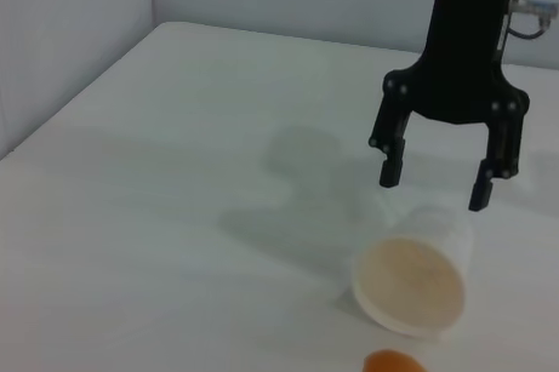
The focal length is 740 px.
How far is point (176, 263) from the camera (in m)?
0.524
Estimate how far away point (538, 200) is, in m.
0.625
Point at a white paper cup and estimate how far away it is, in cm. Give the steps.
Pixel: (409, 274)
Endpoints: (402, 333), (420, 209)
Apparent size = √((420 - 402)² + (333 - 209)²) = 125 px
Real size ≈ 8.2 cm
Distance from the camera = focal length × real size / apparent size = 740 × 8.2 / 125 = 48.5 cm
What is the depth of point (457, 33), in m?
0.438
